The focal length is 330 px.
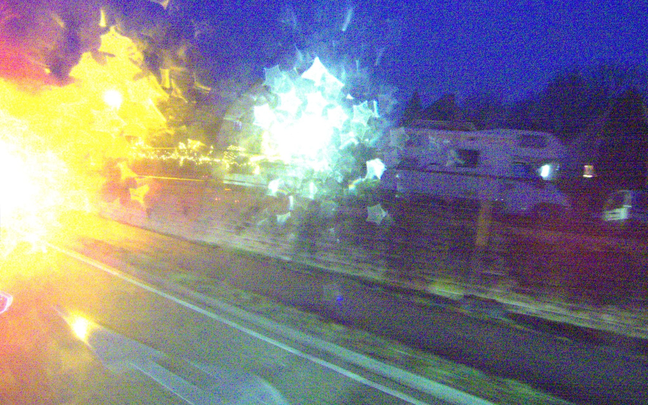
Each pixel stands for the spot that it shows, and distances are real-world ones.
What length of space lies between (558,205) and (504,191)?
9.74 feet

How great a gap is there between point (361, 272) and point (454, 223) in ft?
8.68

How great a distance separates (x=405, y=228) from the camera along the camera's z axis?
869 cm

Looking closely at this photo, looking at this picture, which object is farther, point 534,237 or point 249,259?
point 249,259

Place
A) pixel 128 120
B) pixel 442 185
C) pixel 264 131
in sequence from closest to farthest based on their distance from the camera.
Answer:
pixel 442 185 → pixel 264 131 → pixel 128 120

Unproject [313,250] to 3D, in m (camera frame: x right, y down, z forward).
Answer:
(-0.34, 1.01, 9.12)

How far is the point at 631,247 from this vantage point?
298 inches

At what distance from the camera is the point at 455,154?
412 inches

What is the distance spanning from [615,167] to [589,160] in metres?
6.02

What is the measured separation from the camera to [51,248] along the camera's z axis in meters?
7.20

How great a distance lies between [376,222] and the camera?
884 centimetres

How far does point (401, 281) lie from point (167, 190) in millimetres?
7968

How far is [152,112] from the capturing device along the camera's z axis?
147ft

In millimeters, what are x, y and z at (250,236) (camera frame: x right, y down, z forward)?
(-2167, 690, 9574)

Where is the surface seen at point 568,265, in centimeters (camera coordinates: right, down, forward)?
(566, 121, 777)

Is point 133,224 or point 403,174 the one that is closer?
point 403,174

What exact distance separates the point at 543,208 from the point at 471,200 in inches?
81.6

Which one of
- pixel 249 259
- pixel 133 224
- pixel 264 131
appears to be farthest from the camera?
pixel 264 131

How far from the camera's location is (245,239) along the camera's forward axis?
9.59m

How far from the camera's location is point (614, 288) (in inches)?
295

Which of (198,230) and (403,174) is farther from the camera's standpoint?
(403,174)

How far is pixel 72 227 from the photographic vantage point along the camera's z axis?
8.84 meters

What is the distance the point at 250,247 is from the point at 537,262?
288 inches
